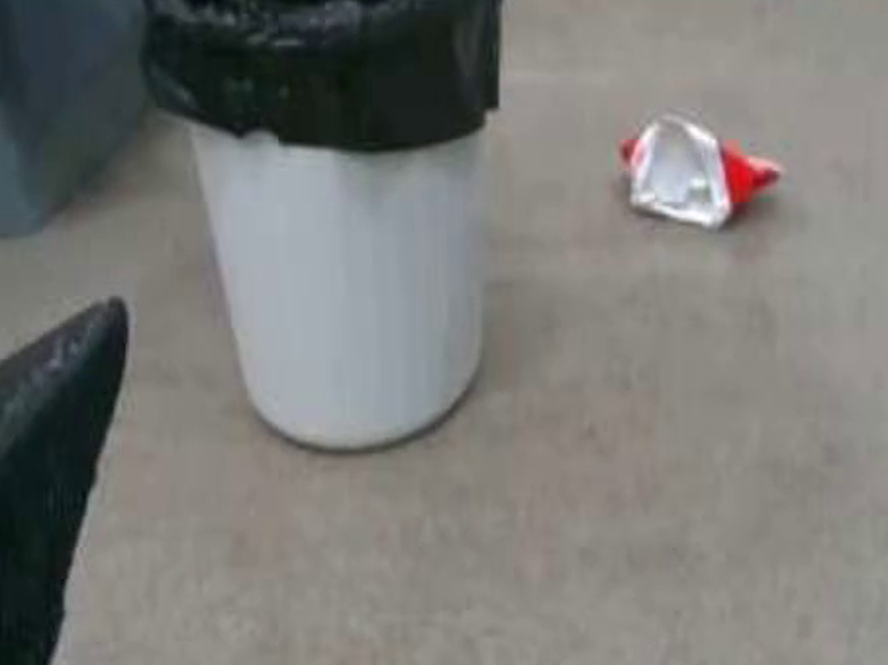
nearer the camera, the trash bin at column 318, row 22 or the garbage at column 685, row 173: trash bin
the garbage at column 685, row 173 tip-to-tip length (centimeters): 13
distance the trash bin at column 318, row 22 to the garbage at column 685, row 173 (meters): 0.47
